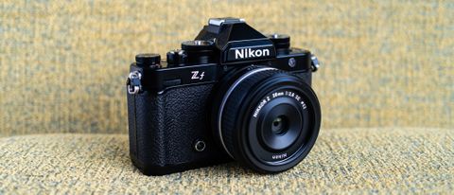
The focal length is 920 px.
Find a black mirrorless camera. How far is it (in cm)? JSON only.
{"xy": [223, 101], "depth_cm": 62.0}
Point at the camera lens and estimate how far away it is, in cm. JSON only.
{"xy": [266, 117], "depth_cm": 62.1}
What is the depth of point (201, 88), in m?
0.634
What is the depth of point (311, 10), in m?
0.793
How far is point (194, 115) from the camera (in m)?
0.637
